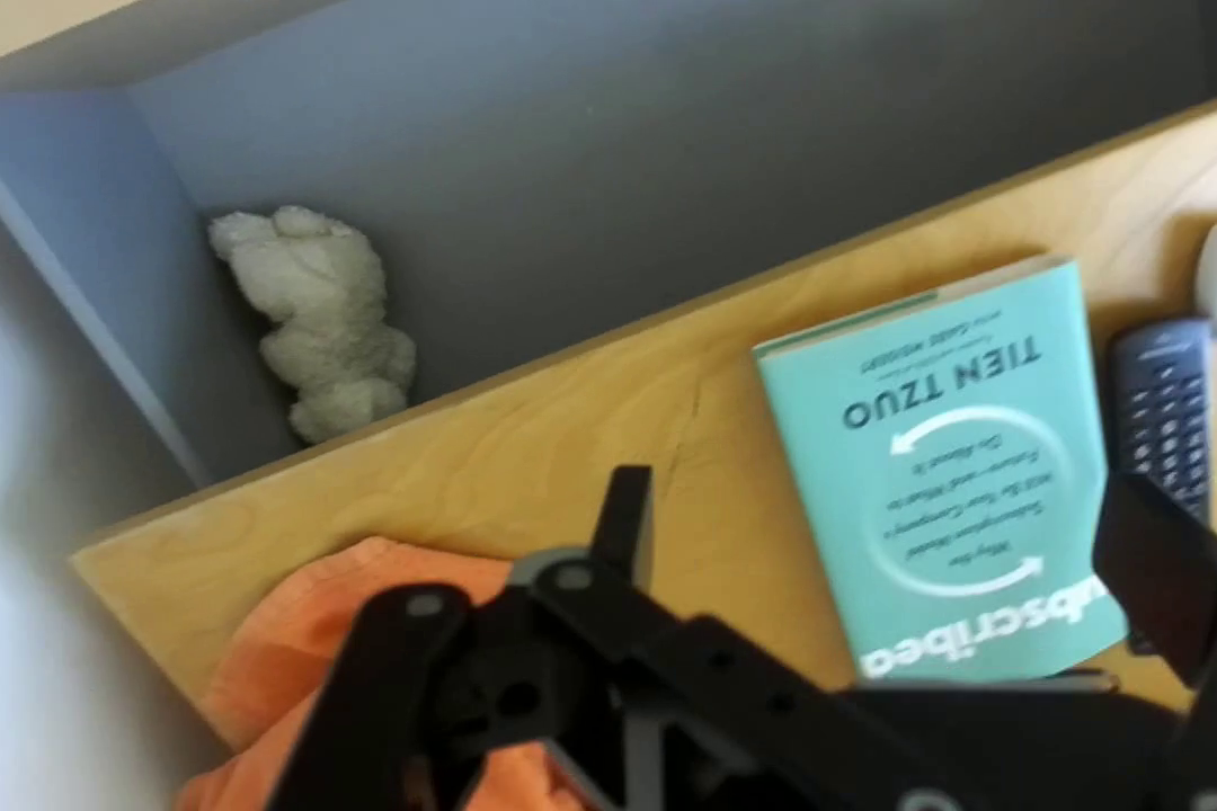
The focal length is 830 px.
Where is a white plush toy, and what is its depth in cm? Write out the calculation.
Position in the image: (325, 322)
Edges: (271, 331), (385, 280)
Size in the image = √((385 − 271)² + (331 − 280)²) = 125 px
Actual size ≈ 8.7 cm
Distance = focal length × actual size / size in the image = 830 × 8.7 / 125 = 57.8 cm
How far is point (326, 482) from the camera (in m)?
0.427
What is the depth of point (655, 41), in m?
0.575
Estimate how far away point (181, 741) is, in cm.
53.2
